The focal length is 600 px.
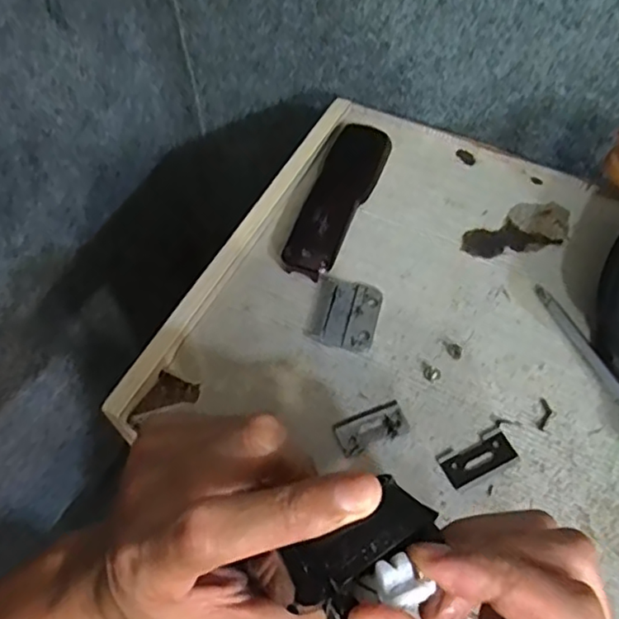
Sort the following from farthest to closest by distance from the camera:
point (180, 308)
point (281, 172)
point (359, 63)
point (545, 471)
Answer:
point (359, 63)
point (281, 172)
point (180, 308)
point (545, 471)

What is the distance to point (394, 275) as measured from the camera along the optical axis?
0.398m

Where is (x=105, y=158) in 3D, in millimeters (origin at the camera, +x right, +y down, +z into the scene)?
(-208, -154, 615)

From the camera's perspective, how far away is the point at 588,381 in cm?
35.4

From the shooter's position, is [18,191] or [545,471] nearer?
[545,471]

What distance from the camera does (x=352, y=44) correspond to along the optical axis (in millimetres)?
483

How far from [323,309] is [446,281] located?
3.34 inches

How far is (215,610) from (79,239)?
487mm

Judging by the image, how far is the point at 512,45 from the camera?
42.2cm

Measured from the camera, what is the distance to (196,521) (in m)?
0.169

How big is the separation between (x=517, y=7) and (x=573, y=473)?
29.9 centimetres

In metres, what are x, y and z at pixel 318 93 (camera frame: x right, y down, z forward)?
(0.008, -0.193, 0.539)

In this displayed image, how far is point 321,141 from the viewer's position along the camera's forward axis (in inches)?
17.88

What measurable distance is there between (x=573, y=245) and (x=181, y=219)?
0.465 m

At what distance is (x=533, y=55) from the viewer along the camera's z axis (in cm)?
42.0

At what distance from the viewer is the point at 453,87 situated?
0.468 meters

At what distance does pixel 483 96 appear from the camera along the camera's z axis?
463 millimetres

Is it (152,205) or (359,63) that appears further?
(152,205)

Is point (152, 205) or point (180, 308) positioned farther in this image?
point (152, 205)

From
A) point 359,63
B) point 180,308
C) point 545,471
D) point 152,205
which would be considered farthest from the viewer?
point 152,205

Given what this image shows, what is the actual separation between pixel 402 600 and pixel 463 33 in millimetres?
391

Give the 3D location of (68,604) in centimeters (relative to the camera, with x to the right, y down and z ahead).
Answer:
(-10.3, 12.6, 25.7)

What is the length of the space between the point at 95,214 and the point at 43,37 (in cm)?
18.7
